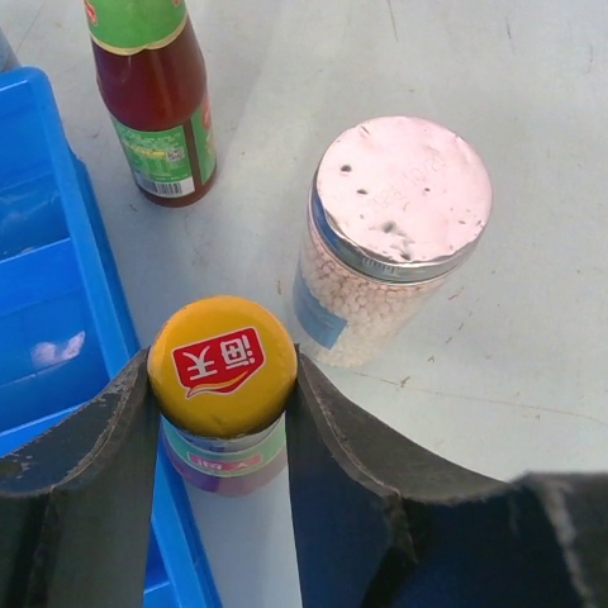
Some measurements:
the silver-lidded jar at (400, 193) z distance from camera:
18 centimetres
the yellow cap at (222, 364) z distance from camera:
12 centimetres
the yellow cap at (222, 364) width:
3 centimetres
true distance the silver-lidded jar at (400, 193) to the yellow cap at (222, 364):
9 centimetres
